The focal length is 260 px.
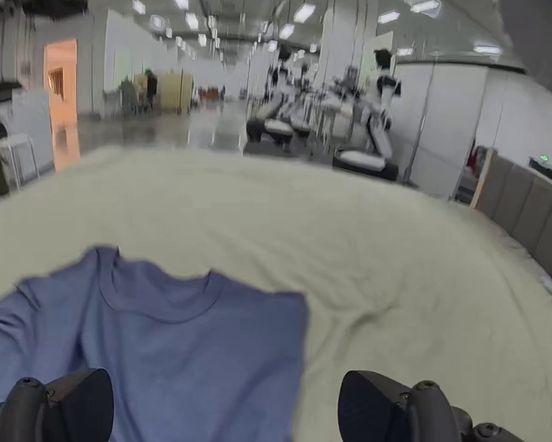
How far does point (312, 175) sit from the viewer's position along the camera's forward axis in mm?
933

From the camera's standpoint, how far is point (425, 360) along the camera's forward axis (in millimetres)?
274

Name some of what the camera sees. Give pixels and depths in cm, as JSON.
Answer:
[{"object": "blue short-sleeved shirt", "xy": [188, 377], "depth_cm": 19.7}]

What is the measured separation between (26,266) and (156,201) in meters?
0.306

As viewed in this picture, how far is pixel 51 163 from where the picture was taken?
1960 mm

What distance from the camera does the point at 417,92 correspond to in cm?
326.0

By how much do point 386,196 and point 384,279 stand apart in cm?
58.4

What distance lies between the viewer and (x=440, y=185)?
9.454 ft

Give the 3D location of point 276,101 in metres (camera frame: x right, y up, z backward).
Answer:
(0.062, 1.784, -3.718)

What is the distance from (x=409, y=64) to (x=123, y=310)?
4630 mm

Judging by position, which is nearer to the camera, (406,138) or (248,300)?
(248,300)

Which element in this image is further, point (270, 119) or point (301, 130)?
point (301, 130)

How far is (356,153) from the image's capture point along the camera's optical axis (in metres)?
2.703

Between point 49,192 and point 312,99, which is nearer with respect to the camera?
point 49,192

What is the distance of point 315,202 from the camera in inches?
27.05

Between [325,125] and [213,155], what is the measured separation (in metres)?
3.935

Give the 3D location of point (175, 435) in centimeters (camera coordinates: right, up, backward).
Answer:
(-7.3, -16.9, -14.9)

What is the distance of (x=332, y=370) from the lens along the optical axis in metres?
0.242
